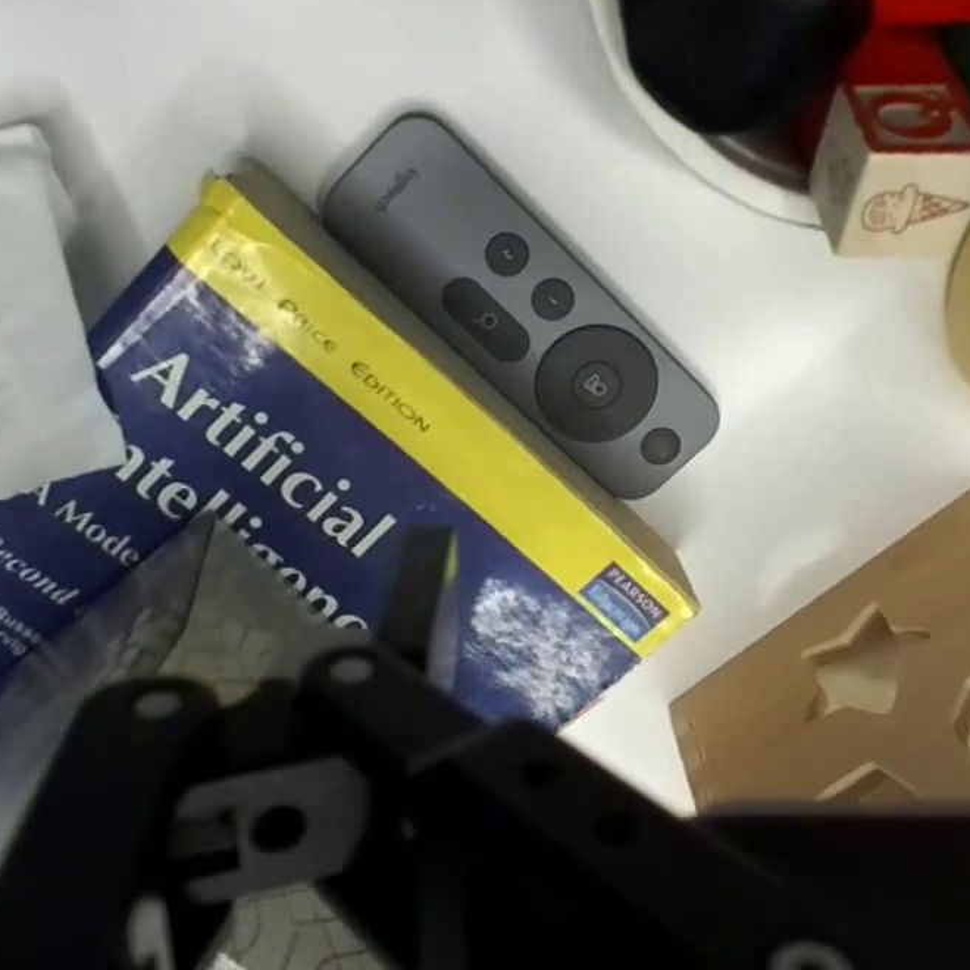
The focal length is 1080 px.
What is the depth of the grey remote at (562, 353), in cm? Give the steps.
Actual span ≈ 13.9 cm
Endpoints: (363, 154), (677, 468)
Span in pixels = √((677 - 363)² + (468 - 154)²) = 444 px
Depth = focal length × actual span / span in pixels = 1080 × 13.9 / 444 = 33.8 cm
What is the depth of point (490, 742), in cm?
9.5
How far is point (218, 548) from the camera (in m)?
0.294
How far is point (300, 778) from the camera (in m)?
0.112
